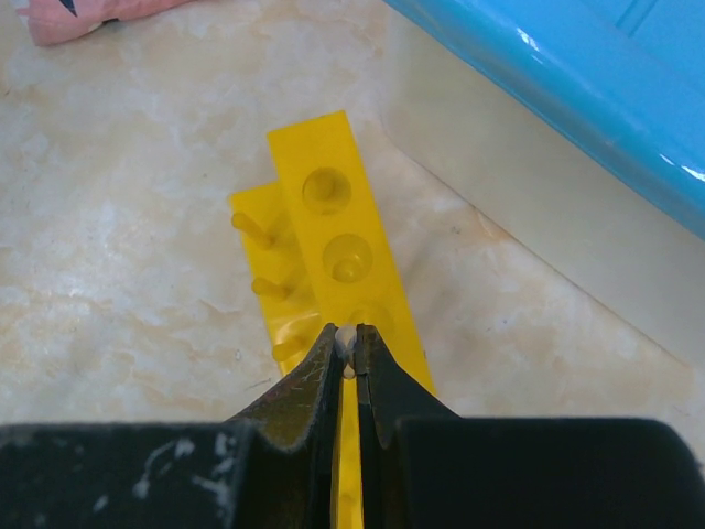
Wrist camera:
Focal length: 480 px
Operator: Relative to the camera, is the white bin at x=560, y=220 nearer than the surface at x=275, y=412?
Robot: no
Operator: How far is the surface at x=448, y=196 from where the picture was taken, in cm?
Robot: 31.0cm
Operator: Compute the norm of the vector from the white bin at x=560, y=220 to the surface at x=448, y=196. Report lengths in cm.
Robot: 9.3cm
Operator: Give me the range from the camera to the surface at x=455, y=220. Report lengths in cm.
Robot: 30.8cm
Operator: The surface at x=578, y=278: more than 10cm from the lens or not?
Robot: yes
